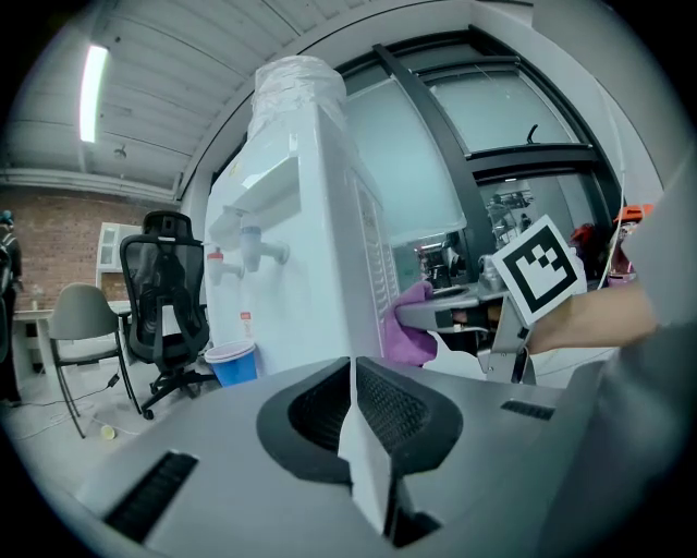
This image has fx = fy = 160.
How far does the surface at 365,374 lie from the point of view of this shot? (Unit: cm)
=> about 9.4 cm
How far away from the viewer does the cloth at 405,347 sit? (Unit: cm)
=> about 18.8 cm
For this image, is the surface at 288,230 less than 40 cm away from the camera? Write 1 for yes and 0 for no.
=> 1
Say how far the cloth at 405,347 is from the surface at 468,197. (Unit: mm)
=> about 693 mm
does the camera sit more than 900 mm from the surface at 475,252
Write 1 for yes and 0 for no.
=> 0
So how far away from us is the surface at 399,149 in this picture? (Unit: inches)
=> about 29.0 in
